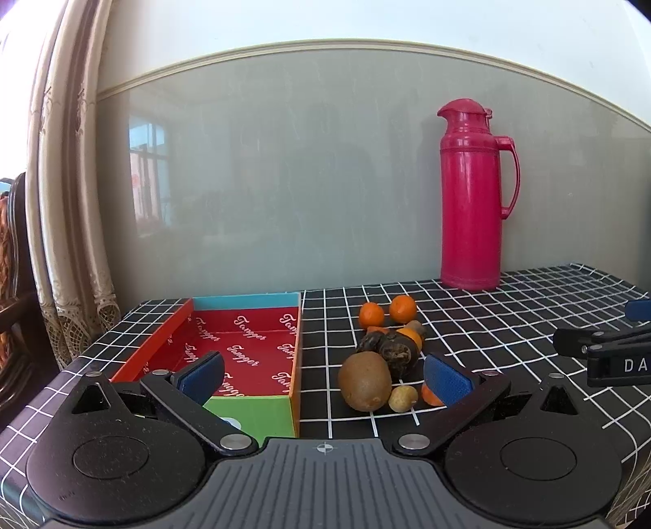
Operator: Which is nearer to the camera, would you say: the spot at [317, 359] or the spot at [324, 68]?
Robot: spot at [317, 359]
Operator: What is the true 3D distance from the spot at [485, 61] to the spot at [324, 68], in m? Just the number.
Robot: 0.415
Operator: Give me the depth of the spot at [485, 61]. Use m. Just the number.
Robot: 0.533
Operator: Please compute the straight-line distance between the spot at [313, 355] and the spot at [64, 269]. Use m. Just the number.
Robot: 0.582
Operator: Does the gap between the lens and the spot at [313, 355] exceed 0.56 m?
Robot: no
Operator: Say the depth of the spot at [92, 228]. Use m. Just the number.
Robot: 0.532
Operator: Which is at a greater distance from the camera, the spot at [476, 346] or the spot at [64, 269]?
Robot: spot at [64, 269]
